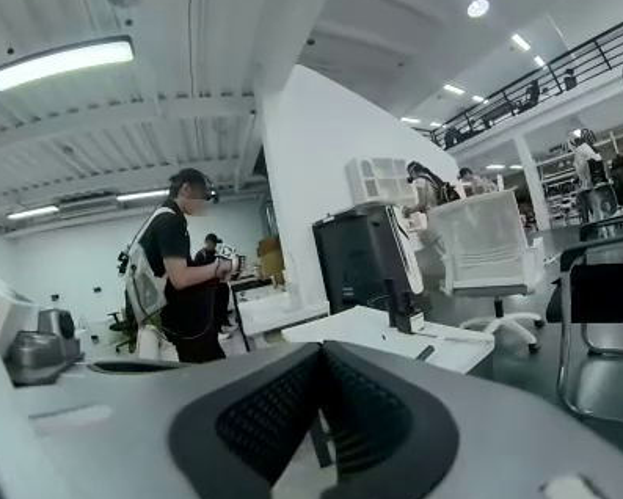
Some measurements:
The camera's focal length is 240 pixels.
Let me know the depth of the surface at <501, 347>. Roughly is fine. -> 107 centimeters.
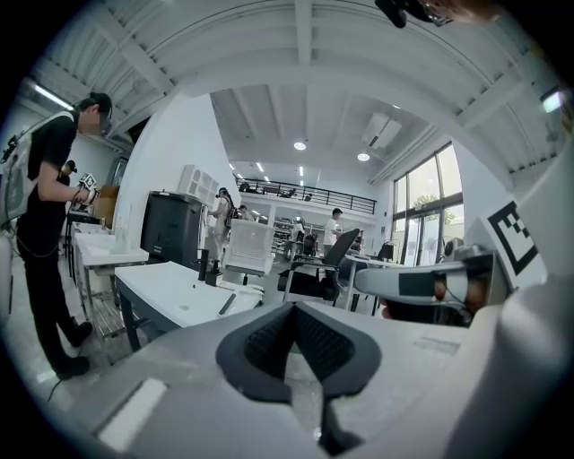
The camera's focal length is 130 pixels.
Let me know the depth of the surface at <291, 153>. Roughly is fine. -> 570 centimeters.
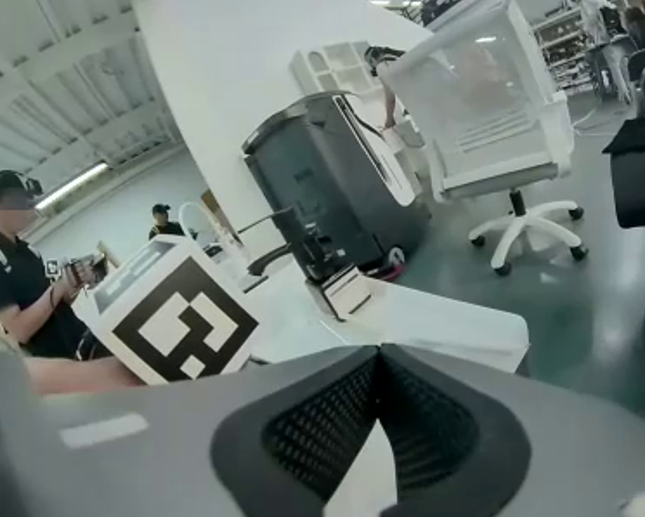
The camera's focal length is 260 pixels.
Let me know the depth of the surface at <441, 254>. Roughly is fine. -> 123 centimeters.
